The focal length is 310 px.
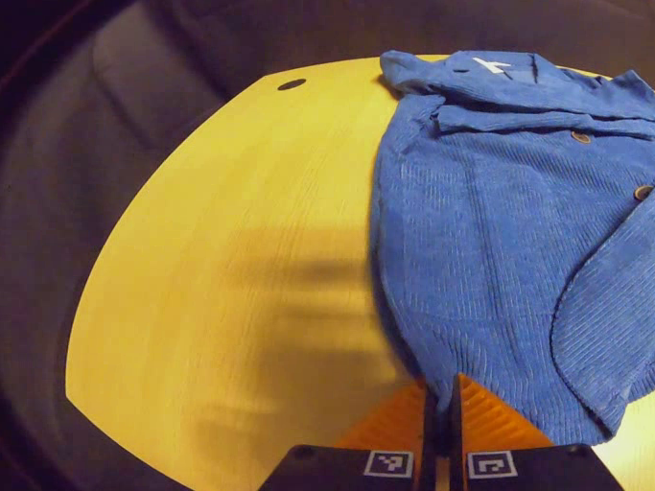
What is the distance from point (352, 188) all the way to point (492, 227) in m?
0.122

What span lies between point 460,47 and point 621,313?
25.10 inches

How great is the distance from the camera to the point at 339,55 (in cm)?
57.2

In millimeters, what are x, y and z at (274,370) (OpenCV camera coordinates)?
(-38, 83, 174)

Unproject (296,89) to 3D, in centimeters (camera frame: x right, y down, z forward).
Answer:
(-8.2, -31.3, 49.2)

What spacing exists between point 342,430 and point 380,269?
10.7cm

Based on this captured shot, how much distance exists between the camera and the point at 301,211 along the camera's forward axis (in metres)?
0.256

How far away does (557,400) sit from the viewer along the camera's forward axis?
95 millimetres

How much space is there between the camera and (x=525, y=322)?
12.9 centimetres

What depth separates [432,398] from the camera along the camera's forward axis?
11.1 centimetres

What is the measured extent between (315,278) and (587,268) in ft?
0.564

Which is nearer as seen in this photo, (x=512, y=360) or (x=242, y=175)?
(x=512, y=360)

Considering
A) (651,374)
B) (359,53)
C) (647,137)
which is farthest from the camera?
(359,53)

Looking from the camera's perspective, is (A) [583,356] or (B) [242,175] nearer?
(A) [583,356]

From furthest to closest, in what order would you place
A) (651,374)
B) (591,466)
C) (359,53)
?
(359,53) → (651,374) → (591,466)

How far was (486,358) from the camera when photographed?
0.124 meters

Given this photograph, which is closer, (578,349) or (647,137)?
(578,349)

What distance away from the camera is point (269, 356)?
182 millimetres

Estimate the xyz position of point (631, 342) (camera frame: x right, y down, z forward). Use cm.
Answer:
(15.0, 5.5, 9.0)

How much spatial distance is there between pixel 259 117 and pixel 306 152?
0.638 feet

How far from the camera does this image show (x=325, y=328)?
18.0 cm

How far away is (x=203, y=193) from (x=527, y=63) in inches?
21.14

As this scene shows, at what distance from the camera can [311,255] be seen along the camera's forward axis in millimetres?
221
